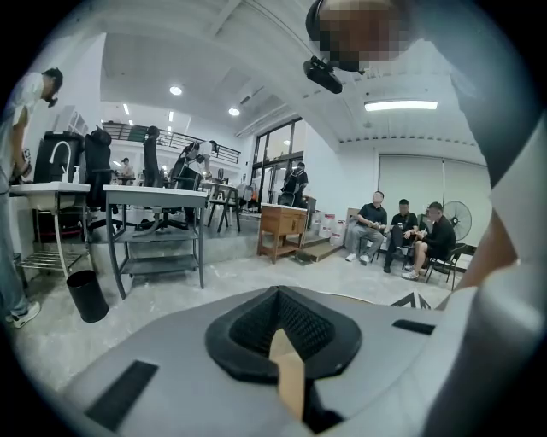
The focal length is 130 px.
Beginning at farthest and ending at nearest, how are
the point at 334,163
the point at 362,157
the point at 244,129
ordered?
the point at 244,129 > the point at 334,163 > the point at 362,157

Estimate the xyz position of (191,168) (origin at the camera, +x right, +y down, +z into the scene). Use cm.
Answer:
(-137.3, -83.1, 182.7)

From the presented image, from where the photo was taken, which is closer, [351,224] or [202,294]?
[202,294]

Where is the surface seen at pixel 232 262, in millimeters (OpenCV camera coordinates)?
(-531, 545, 1521)

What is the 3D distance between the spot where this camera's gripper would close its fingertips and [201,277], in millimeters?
1108

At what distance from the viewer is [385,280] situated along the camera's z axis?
130.4 centimetres

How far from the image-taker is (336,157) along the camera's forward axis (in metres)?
3.368

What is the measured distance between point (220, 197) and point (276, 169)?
3762 millimetres

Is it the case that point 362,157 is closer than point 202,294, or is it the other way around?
point 202,294

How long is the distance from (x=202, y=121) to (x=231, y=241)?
7088mm

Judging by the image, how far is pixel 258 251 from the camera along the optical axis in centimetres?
186.7

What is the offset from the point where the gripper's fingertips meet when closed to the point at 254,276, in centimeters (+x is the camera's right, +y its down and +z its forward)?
(-22.1, 55.7, 116.8)

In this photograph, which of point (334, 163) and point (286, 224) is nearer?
point (286, 224)

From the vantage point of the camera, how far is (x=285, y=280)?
1.280m

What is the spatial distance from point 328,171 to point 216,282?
12.680 feet

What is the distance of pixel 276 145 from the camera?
17.364 feet

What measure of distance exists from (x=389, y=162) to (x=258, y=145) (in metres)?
5.717

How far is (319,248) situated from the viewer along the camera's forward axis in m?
2.189

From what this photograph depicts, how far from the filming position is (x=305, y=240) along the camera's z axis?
2287mm

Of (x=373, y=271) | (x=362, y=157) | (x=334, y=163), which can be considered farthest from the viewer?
(x=334, y=163)

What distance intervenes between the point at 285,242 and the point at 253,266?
0.856m

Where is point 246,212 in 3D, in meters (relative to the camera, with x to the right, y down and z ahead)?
(-1.343, -0.330, 6.085)

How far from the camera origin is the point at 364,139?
106.41 inches

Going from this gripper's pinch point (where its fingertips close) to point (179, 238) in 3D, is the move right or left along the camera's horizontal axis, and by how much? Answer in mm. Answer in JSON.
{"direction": "left", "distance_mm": 741}

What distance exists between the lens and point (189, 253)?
1.179m

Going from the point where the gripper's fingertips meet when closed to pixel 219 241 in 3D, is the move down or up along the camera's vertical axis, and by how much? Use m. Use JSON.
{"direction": "down", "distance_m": 0.218}

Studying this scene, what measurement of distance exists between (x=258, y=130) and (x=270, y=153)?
1.391m
